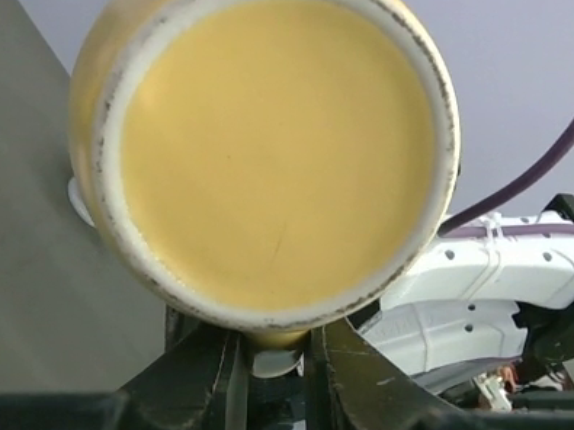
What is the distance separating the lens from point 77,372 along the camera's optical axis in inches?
18.69

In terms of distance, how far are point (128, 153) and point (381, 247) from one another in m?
0.04

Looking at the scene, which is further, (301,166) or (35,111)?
(35,111)

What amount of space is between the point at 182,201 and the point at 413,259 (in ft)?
0.12

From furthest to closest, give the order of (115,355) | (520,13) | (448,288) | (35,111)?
(520,13), (35,111), (115,355), (448,288)

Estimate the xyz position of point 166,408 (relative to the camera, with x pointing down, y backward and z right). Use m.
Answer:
(0.025, -0.071, -0.015)

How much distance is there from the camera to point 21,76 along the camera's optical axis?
24.25 inches

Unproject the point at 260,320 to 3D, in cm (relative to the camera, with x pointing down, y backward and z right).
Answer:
(1.7, -9.2, -0.4)

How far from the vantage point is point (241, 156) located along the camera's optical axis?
0.275ft

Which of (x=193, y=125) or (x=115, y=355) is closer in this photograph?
(x=193, y=125)

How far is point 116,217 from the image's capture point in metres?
0.08

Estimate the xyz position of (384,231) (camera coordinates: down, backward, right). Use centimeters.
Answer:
(0.3, -8.9, 1.5)

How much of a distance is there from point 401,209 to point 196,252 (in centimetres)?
3.2

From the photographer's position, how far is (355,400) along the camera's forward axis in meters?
0.07

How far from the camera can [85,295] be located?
53.3 centimetres

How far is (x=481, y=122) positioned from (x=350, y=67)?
2.252 feet

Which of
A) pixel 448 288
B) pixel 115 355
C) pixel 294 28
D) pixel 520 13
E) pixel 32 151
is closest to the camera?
pixel 294 28

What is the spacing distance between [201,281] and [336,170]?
0.03 meters

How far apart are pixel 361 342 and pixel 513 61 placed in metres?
0.68

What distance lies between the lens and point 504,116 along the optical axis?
71.4 centimetres

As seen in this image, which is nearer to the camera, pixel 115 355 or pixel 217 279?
pixel 217 279

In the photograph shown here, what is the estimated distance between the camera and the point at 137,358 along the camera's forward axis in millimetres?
556

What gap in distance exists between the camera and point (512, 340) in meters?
0.48
